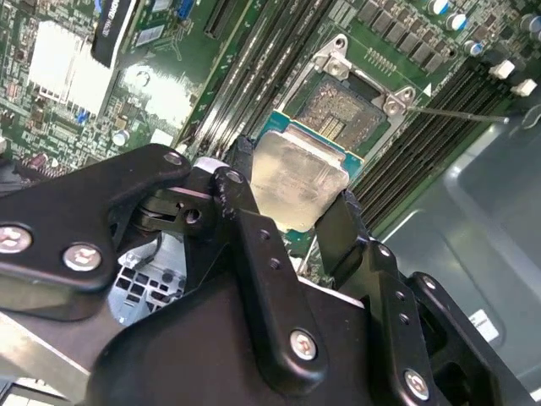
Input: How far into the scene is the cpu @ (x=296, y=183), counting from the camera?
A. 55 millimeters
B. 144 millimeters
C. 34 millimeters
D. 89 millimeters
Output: B
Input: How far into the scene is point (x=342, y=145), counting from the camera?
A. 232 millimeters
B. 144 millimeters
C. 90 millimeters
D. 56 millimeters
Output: A
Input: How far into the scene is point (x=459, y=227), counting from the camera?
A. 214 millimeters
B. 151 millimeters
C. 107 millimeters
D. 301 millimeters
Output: A
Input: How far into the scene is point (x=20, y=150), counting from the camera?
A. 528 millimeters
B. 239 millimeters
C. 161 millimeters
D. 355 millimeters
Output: B
